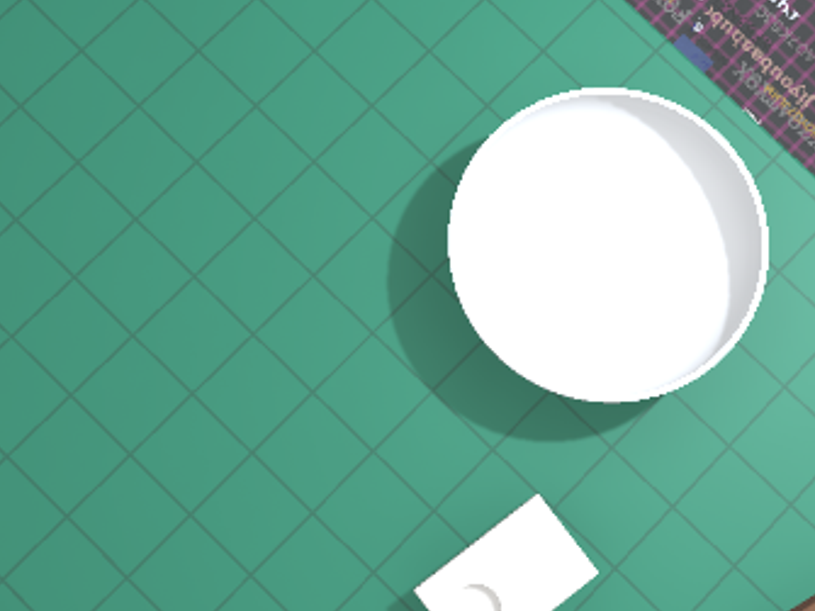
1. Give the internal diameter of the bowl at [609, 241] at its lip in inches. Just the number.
4.8
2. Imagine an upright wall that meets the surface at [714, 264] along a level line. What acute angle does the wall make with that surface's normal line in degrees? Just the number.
38
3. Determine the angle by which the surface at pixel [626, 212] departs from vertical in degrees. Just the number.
90
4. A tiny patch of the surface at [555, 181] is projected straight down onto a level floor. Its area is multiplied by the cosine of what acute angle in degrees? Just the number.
30
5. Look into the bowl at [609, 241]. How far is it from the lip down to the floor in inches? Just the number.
1.3
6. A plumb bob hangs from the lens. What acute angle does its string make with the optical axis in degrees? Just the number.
12
